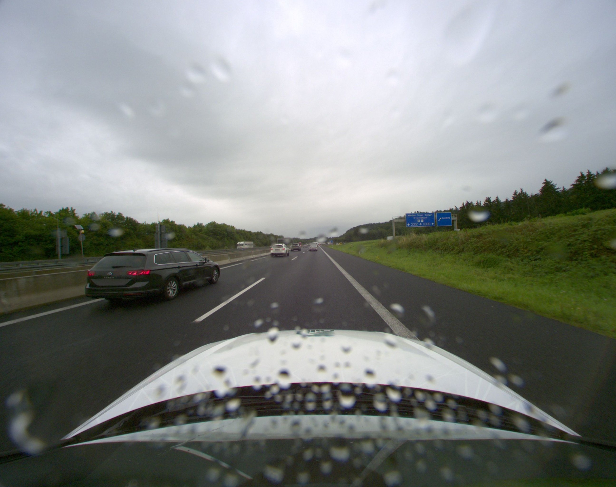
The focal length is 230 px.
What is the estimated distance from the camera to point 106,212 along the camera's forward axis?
63.7 metres

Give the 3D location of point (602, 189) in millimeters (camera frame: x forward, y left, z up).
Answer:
(66018, -83122, 14821)

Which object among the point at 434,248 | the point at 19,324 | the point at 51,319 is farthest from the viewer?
the point at 434,248

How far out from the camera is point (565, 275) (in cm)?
780

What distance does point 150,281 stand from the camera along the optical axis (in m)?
5.87

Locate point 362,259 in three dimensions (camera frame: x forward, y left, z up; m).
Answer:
(21.36, -4.66, -1.60)

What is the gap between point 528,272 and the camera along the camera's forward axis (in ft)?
29.5

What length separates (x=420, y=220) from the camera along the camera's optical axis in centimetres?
6829

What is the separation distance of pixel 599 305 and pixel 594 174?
101747 millimetres

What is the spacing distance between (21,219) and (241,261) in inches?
2263

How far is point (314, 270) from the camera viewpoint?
13.3m

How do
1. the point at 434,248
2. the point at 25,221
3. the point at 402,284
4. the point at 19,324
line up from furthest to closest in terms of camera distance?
the point at 25,221
the point at 434,248
the point at 402,284
the point at 19,324

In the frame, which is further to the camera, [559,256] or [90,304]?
[559,256]

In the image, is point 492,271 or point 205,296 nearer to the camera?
point 205,296

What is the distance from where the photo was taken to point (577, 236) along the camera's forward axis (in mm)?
8771

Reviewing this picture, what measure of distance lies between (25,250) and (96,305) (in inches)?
2587

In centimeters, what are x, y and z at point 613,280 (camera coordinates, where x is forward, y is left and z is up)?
(637, -831, -103)

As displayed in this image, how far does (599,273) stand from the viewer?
7.06 meters

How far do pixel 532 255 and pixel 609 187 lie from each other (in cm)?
9558

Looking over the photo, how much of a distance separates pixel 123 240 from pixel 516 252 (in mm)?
82047

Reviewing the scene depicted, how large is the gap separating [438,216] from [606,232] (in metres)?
67.3

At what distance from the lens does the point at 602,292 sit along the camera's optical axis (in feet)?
20.1

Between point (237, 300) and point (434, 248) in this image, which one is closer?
point (237, 300)
